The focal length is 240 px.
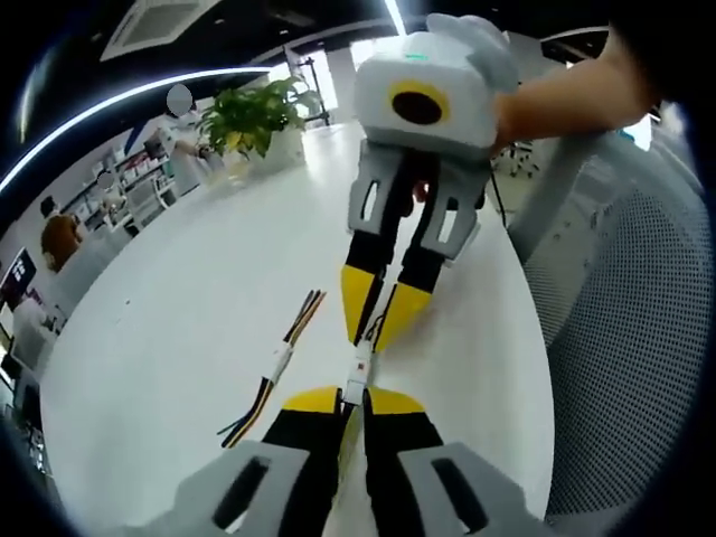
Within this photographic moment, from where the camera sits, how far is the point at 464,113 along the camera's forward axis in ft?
0.263

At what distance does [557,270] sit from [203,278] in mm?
462

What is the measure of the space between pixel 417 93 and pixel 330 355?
0.572 ft

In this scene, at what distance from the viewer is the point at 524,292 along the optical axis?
17.6 cm

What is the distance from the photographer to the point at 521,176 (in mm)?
2356

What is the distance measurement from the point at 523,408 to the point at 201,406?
0.243 metres

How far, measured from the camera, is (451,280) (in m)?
0.206

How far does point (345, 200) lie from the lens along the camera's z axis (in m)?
0.373

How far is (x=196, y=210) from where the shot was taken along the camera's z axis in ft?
1.929

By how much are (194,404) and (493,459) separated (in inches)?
9.04

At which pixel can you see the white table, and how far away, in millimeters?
(168, 336), 214 millimeters

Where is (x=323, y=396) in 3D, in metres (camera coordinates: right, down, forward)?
(-0.014, 0.052, 0.095)

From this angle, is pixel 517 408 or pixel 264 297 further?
pixel 264 297

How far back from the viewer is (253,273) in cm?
26.9

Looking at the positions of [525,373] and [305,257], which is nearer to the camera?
[525,373]

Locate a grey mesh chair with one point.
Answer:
(627, 336)

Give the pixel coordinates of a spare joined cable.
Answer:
(279, 367)

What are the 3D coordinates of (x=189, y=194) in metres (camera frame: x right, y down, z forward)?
(-0.799, -0.405, 0.888)

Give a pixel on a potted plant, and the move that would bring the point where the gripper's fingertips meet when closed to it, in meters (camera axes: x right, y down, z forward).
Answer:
[253, 112], offset (-0.280, -0.512, 0.372)

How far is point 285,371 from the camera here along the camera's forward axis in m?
0.167
